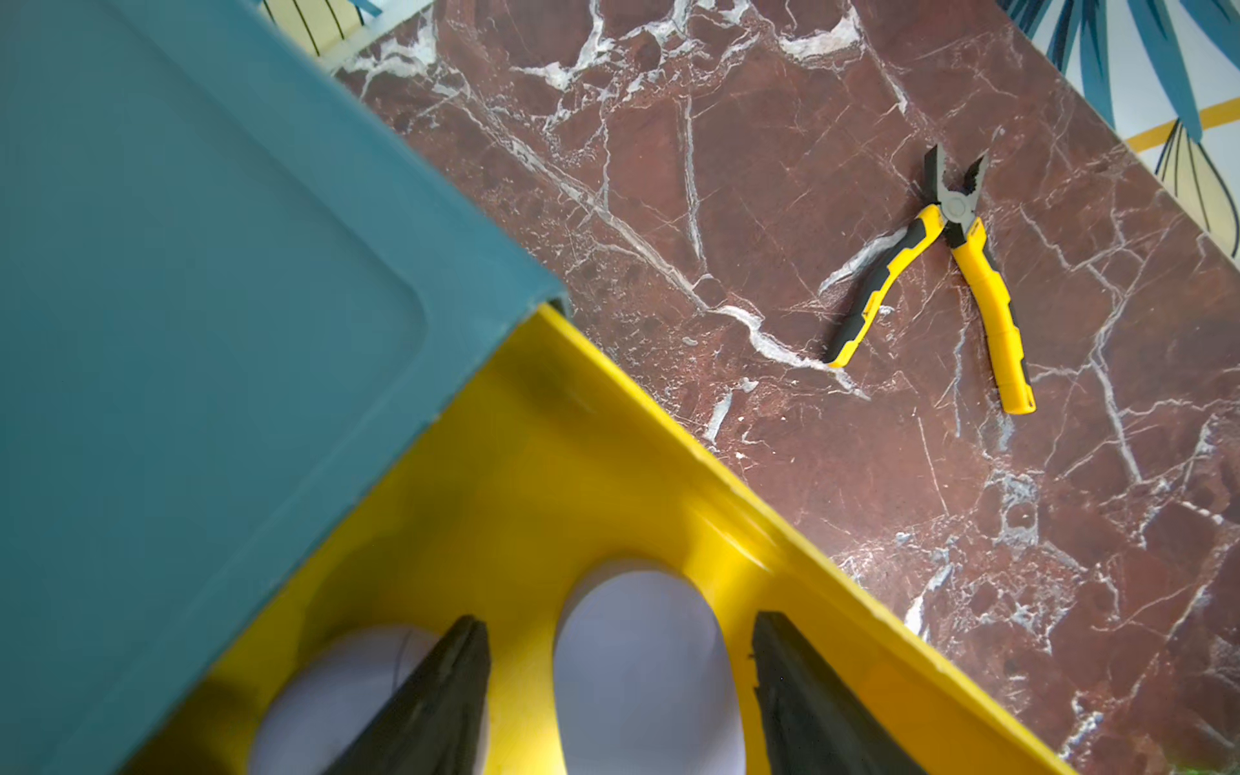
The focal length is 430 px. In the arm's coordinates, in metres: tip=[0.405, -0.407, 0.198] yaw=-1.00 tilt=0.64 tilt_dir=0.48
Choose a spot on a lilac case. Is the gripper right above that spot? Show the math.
Lilac case: pixel (644, 671)
Where the gripper would land: (619, 631)
Gap right in the picture ≈ 0.005 m
Gap up in the picture ≈ -0.007 m
Picture right, in the arm's axes = (cos(yaw), sin(yaw)) = (cos(-1.00), sin(-1.00)) = (0.540, -0.841)
Picture up, in the arm's axes = (-sin(yaw), cos(yaw)) = (0.841, 0.540)
Move = gap right × picture right + gap up × picture up = 0.005 × (0.540, -0.841) + (-0.007) × (0.841, 0.540) = (-0.003, -0.008) m
Target = tip + move = (0.405, -0.407) + (-0.003, -0.008) = (0.402, -0.415) m
Length of the move = √((-0.003)² + (-0.008)²) = 0.009 m
Lined up (within 0.02 m)? 0.009 < 0.02, so yes
